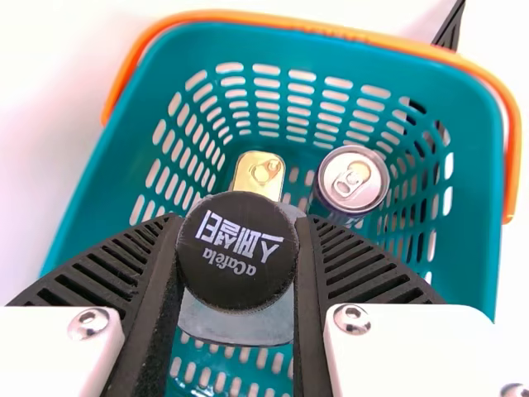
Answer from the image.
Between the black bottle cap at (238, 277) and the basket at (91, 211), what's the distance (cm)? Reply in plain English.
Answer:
A string stretched from the black bottle cap at (238, 277) to the basket at (91, 211) would measure 15.5 cm.
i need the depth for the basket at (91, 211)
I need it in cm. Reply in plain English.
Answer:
The depth of the basket at (91, 211) is 21.1 cm.
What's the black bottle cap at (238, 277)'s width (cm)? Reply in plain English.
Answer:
A gripper closing on the black bottle cap at (238, 277) needs an opening of about 3.8 cm.
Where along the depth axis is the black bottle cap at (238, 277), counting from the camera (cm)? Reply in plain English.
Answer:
From the lens, the black bottle cap at (238, 277) is about 9.9 cm away.
